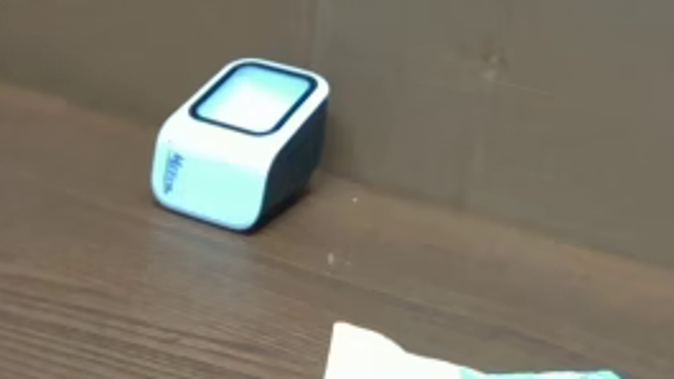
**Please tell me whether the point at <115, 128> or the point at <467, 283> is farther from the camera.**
The point at <115, 128>

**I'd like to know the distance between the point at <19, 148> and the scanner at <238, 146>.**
Approximately 21 centimetres

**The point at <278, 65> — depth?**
Approximately 64 centimetres

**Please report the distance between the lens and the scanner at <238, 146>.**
Approximately 56 centimetres

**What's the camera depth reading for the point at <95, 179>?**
Approximately 63 centimetres

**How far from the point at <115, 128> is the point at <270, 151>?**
Approximately 23 centimetres

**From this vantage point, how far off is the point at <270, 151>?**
Approximately 56 centimetres

